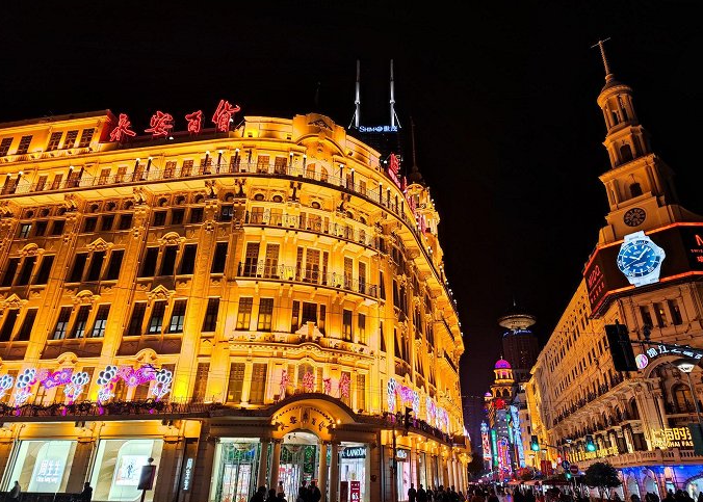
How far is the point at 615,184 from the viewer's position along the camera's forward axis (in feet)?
154

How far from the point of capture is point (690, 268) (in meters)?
36.9

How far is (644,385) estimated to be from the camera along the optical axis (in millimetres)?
37094

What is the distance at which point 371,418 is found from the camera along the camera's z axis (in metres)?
27.2

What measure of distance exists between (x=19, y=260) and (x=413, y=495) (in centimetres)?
3209

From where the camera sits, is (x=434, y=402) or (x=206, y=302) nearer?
(x=206, y=302)

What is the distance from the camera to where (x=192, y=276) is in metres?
29.9

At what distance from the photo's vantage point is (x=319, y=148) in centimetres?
3436

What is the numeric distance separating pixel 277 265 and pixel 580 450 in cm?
4986

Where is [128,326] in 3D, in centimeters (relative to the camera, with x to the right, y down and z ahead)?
(-1447, 492, 2907)

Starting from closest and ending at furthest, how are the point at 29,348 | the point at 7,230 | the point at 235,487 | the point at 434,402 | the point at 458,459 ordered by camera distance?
the point at 235,487
the point at 29,348
the point at 7,230
the point at 434,402
the point at 458,459

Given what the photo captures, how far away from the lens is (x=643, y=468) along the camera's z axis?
120 ft

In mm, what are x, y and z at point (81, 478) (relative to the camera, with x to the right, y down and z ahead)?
(-15148, 12778, 25156)

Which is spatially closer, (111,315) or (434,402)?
(111,315)

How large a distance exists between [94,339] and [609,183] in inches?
1940

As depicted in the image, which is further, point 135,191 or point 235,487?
point 135,191

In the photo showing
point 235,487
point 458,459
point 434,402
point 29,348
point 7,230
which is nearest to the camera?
point 235,487

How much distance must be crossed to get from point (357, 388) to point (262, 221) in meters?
12.9

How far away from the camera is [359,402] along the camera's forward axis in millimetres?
28597

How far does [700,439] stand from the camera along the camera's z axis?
11507 mm

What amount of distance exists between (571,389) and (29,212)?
6566cm

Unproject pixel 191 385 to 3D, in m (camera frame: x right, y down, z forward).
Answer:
(-9.44, 7.92, 26.48)

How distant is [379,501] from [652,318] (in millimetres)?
29164
